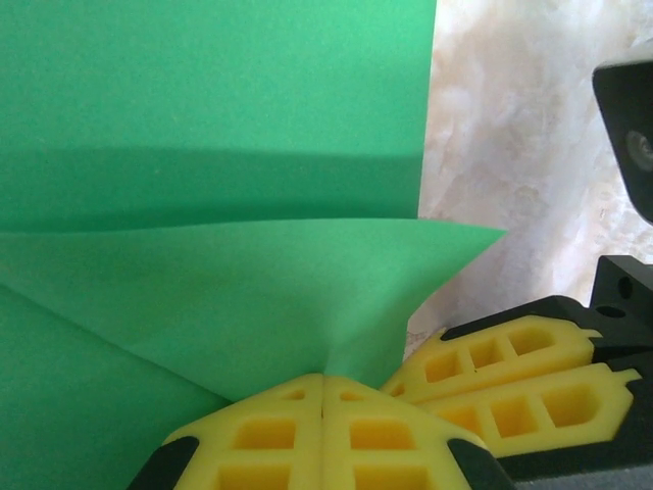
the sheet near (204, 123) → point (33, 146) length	2.3 centimeters
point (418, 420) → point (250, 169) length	5.2 centimeters
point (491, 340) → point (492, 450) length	3.1 centimeters
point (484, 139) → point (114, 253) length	10.1 centimeters
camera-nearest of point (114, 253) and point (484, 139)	Point (114, 253)
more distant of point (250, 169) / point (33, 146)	Point (250, 169)
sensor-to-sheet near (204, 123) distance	6.3 centimeters
